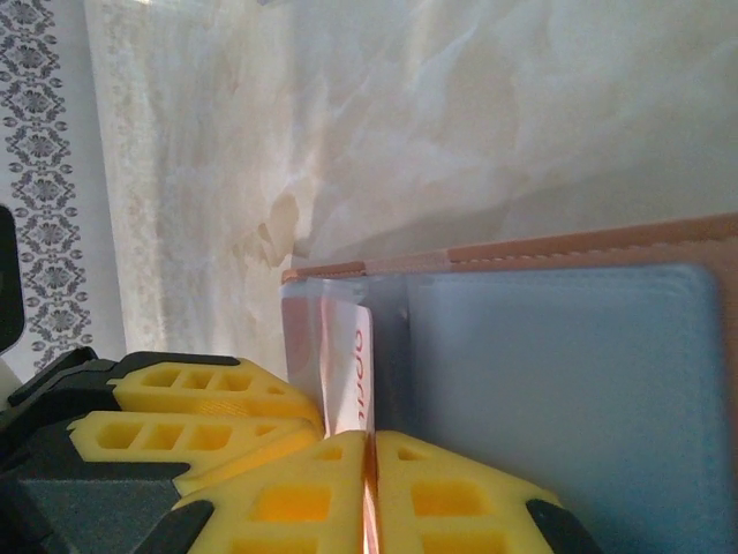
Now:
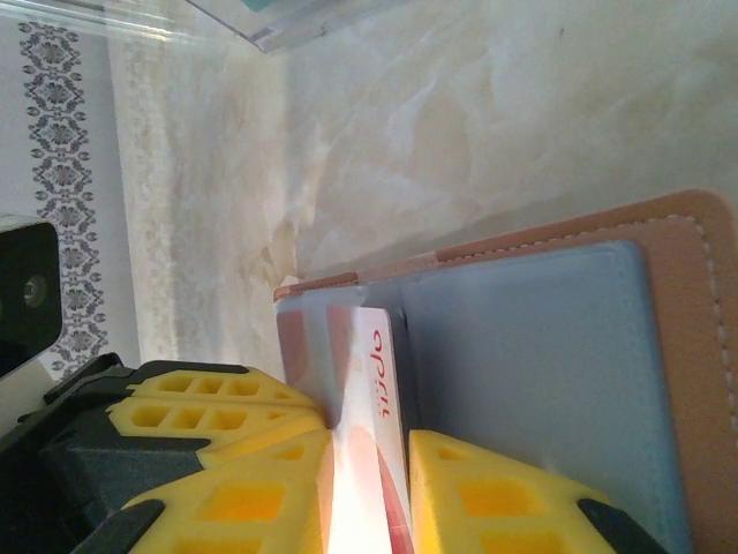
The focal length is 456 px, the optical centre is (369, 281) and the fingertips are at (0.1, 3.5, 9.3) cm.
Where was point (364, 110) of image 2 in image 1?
[383, 65]
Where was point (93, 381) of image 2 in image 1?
[71, 375]
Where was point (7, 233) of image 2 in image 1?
out of view
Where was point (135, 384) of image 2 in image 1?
[117, 379]
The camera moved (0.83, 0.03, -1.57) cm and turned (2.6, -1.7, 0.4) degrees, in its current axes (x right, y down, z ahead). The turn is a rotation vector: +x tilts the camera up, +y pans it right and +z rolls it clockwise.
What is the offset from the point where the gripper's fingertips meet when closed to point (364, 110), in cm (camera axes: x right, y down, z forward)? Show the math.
Match in image 1: (383, 65)
Lens distortion: small
With the camera's turn undone = (383, 65) rotated by (-2.6, 1.7, -0.4) degrees = (395, 89)
Shift in x = 395 - 364 = 31 px
Pixels from centre = 395 - 369 = 26 px
Depth = (focal length × move right - pixels from centre × move ahead) / shift = (456 × 0.83 - 26 × (-1.57)) / 31 = (378.48 - (-40.82)) / 31 = 419.3 / 31 = 13.5 cm
Right of the camera = (x - centre x) × depth / focal length = (364 - 369) × 13.5 / 456 = -0.1 cm
Down from the camera = (y - centre y) × depth / focal length = (110 - 281) × 13.5 / 456 = -5.1 cm
From the fingertips = (right, down, depth) - fingertips = (-0.1, -5.1, 13.5) - (0.1, 3.5, 9.3) = (-0.2, -8.6, 4.2) cm
Would closing now pinch that exact spot? no
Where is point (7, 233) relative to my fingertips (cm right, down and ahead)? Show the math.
Match in image 1: out of view, so can't triangulate
Depth ≈ 12.3 cm
Right of the camera = (x - centre x) × depth / focal length = (7 - 369) × 12.3 / 456 = -9.8 cm
Down from the camera = (y - centre y) × depth / focal length = (233 - 281) × 12.3 / 456 = -1.3 cm
From the fingertips = (right, down, depth) - fingertips = (-9.8, -1.3, 12.3) - (0.1, 3.5, 9.3) = (-9.9, -4.8, 3.0) cm
Would closing now pinch that exact spot? no
